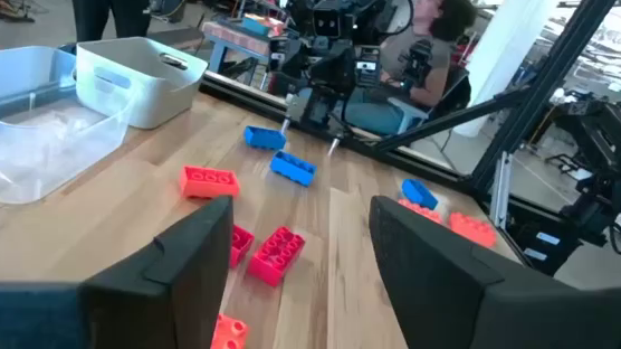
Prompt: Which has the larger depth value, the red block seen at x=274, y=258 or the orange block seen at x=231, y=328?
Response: The red block

